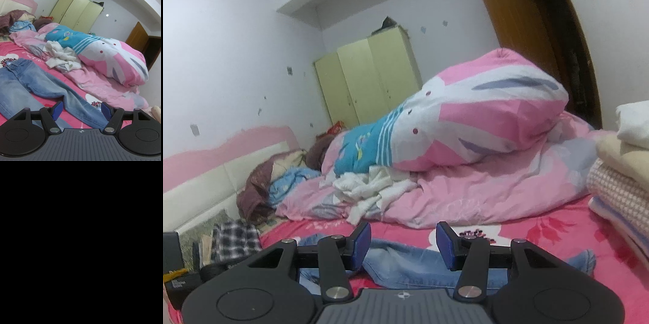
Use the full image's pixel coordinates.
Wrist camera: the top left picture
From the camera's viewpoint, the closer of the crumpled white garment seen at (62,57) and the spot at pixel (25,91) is the spot at pixel (25,91).
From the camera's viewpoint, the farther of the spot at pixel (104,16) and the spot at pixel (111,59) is the spot at pixel (104,16).
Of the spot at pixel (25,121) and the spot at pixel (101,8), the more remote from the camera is the spot at pixel (101,8).
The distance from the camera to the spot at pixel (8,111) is 21.8 centimeters.
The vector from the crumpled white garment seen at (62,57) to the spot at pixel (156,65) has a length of 201.1 centimeters.
